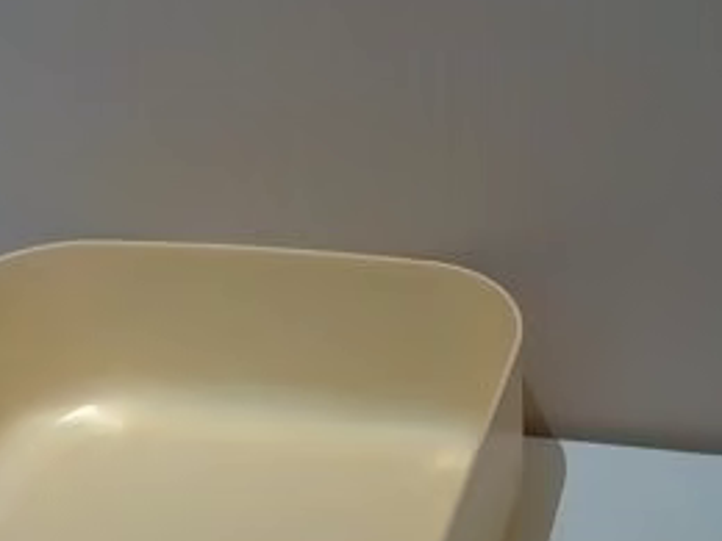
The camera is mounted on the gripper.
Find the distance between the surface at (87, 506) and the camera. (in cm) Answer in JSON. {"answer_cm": 46.4}
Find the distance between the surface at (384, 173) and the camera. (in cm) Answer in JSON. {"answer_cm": 41.4}
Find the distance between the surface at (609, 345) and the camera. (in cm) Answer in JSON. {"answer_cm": 42.2}
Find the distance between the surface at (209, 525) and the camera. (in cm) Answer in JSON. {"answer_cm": 44.2}
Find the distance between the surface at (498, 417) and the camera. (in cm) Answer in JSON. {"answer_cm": 35.3}
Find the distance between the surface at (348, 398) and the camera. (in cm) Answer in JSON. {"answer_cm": 46.9}
